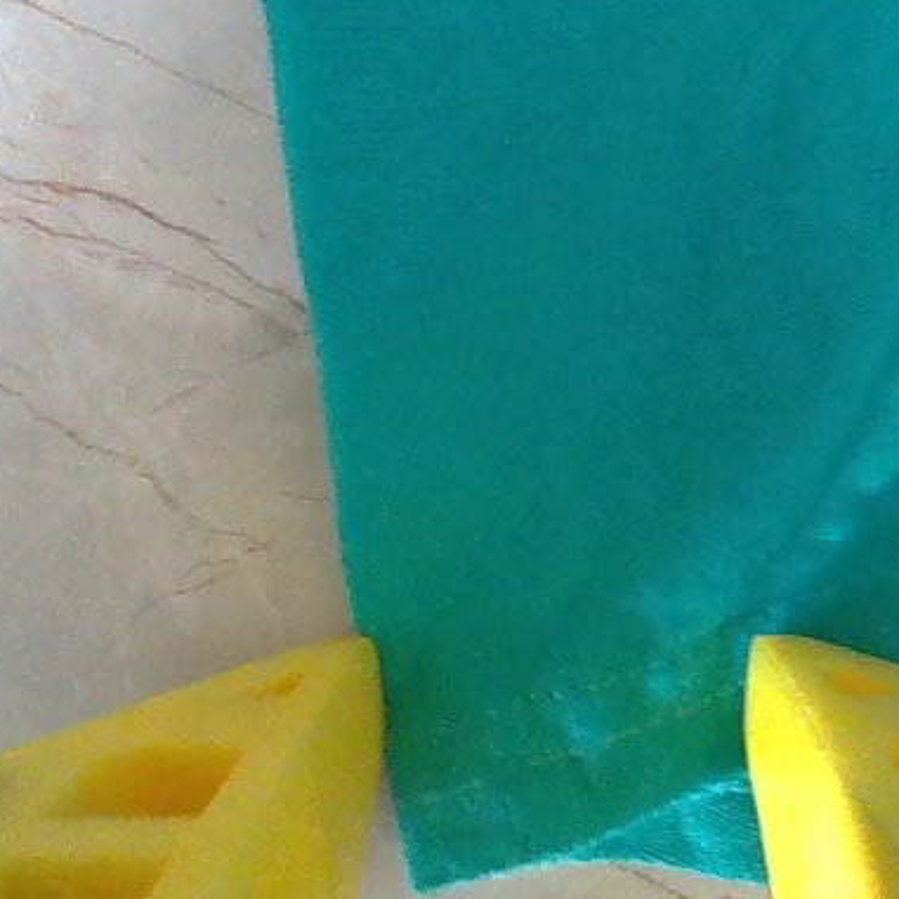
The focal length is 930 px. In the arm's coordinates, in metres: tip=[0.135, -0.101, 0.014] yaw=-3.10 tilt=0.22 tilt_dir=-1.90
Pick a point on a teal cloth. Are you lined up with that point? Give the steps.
Teal cloth: at (808, 154)
Spot straight below the gripper: (562, 680)
Gap right in the picture ≈ 0.022 m
Gap up in the picture ≈ 0.052 m
Picture right, in the arm's axes = (cos(yaw), sin(yaw)) = (cos(-3.10), sin(-3.10)) = (-0.999, -0.042)
Picture up, in the arm's axes = (-sin(yaw), cos(yaw)) = (0.042, -0.999)
Move = gap right · picture right + gap up · picture up = 0.022 · (-0.999, -0.042) + 0.052 · (0.042, -0.999) = (-0.020, -0.053) m
Goal = tip + move = (0.135, -0.101) + (-0.020, -0.053) = (0.115, -0.154) m
Distance to move = √((-0.020)² + (-0.053)²) = 0.057 m
Lined up (within 0.02 m)? 0.057 ≥ 0.02, so no
